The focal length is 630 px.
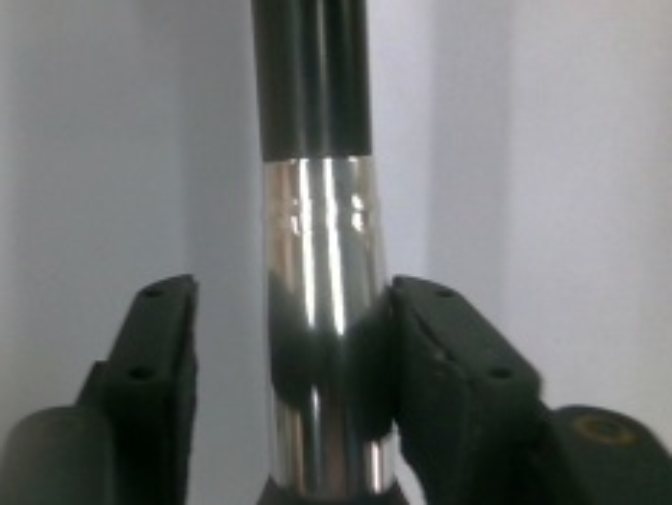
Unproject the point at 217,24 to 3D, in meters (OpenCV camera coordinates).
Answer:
(-0.032, -0.060, 0.165)

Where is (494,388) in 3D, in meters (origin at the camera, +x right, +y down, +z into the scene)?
(0.018, 0.015, 0.074)

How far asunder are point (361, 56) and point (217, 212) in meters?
0.08

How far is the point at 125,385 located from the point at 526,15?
147mm

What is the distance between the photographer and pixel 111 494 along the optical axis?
5.7 cm

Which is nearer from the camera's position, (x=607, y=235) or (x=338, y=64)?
(x=338, y=64)

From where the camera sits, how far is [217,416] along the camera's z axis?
0.550 ft

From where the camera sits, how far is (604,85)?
176 millimetres

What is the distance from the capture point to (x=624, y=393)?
17.9cm

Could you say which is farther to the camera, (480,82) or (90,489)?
(480,82)

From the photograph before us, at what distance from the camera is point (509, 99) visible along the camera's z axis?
0.17 m

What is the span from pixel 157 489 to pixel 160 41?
0.13 meters

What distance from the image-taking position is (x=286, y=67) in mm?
91

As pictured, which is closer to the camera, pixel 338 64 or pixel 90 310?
pixel 338 64

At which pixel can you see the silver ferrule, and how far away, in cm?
(327, 333), 9.2 cm

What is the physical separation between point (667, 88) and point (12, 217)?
17.5 centimetres

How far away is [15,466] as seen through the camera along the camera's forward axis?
0.06 metres

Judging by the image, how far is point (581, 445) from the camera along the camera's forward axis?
0.07 metres
